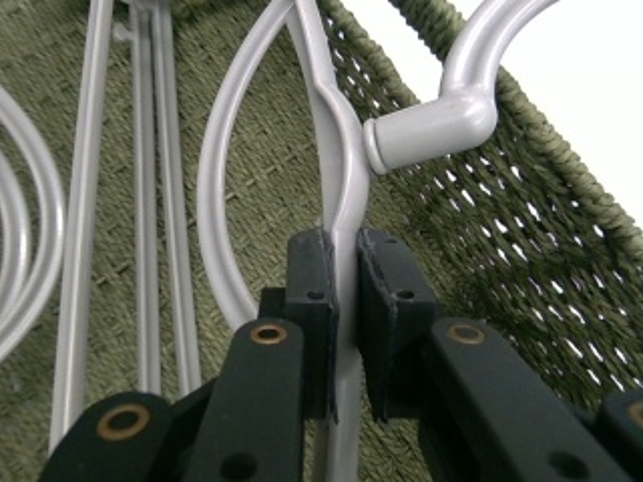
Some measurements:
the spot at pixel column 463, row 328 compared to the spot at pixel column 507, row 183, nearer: The spot at pixel column 463, row 328
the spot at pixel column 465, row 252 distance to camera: 0.212 metres
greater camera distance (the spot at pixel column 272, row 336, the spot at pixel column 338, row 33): The spot at pixel column 338, row 33
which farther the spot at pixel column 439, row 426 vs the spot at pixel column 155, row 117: The spot at pixel column 155, row 117
